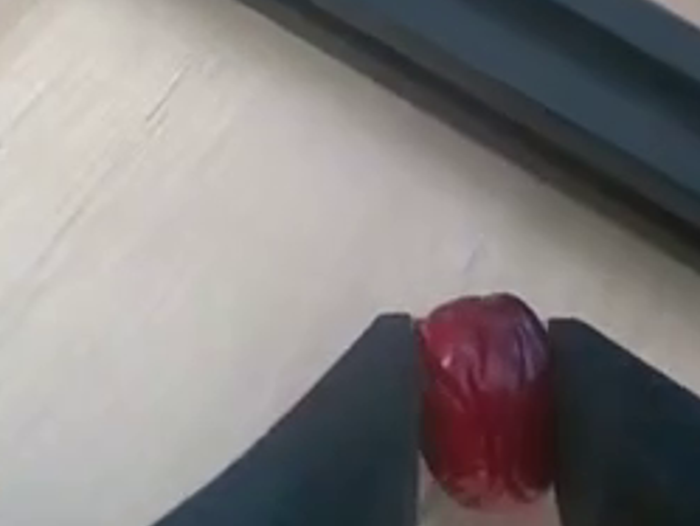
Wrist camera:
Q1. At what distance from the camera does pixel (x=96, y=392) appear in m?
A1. 0.128

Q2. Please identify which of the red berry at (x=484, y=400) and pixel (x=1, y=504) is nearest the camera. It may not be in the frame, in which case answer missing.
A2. red berry at (x=484, y=400)

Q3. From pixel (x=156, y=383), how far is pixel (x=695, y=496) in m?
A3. 0.084

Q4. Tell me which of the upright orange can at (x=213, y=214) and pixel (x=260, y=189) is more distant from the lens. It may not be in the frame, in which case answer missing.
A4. missing

